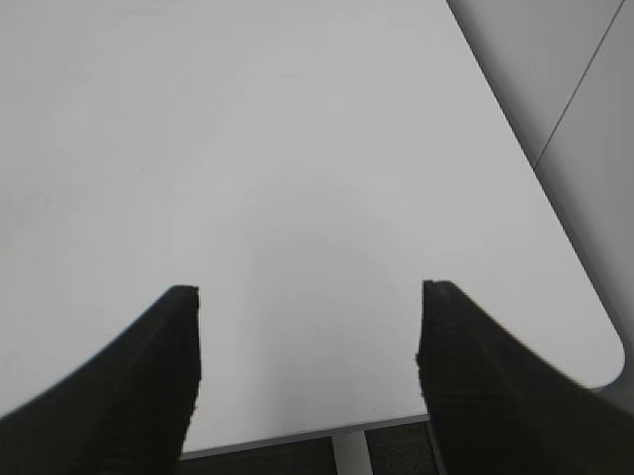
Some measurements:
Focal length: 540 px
**Question:** What depth would a depth sensor at the camera report for the spot at [376, 103] in centimetres? Digits only.
**Answer:** 50.6

**Question:** Tell me the distance from the viewpoint to the spot at [443, 258]. Answer in centimetres. Digits only.
**Answer:** 41.8

**Question:** If I'm looking through this camera, how far away is the spot at [318, 320] in centimetres? Digits only.
**Answer:** 38.5

**Question:** Let me know the depth of the spot at [352, 270]. Answer in centimetres. Digits only.
**Answer:** 40.8

**Question:** what depth is the spot at [315, 333] at
Answer in centimetres. Digits only.
**Answer:** 37.9

**Question:** Do you think the spot at [446, 24] or the spot at [89, 289] is closer to the camera?
**Answer:** spot at [89, 289]

**Question:** If I drew a straight line from the spot at [446, 24] to the spot at [376, 103], how long would it be in centimetres? Digits only.
**Answer:** 15.0

**Question:** How far is the spot at [352, 270] away from the spot at [318, 320] in centimetres? Digits only.
**Answer:** 4.8

